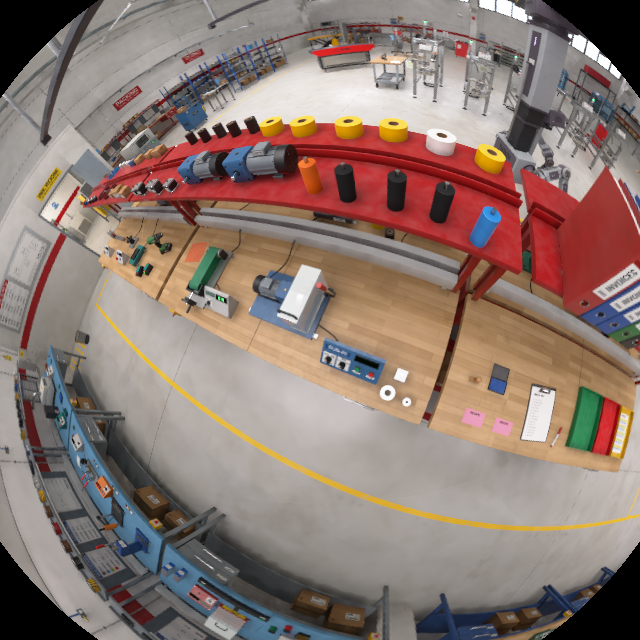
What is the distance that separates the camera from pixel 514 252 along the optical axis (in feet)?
1.535

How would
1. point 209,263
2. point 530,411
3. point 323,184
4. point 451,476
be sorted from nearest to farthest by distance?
point 323,184 → point 530,411 → point 209,263 → point 451,476

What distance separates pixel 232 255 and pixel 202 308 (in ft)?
1.376

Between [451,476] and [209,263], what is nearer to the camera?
[209,263]

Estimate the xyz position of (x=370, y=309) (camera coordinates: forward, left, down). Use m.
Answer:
(1.207, -0.264, -0.055)

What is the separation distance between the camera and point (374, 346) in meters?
1.147

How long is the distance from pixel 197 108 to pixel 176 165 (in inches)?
283.71

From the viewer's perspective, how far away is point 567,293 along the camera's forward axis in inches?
14.87

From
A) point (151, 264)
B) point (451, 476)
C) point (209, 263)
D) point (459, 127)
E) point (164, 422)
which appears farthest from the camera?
point (459, 127)

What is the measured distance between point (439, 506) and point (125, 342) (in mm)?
4511

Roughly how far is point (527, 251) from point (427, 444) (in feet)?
5.562

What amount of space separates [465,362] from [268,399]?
170.4 centimetres

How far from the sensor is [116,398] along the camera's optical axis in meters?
2.514

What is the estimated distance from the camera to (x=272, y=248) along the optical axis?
146.0cm

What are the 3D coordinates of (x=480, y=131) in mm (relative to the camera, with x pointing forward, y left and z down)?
(2666, -3052, -3584)

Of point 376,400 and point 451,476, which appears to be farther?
point 451,476

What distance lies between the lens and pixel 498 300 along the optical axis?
1062 mm

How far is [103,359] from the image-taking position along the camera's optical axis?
2.815m

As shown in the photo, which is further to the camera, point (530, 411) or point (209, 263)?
point (209, 263)

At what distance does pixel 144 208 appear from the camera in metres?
1.924

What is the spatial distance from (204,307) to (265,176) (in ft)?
3.307

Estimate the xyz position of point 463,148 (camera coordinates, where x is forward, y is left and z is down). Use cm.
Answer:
(61.2, -55.3, -66.1)

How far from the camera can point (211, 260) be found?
55.87 inches
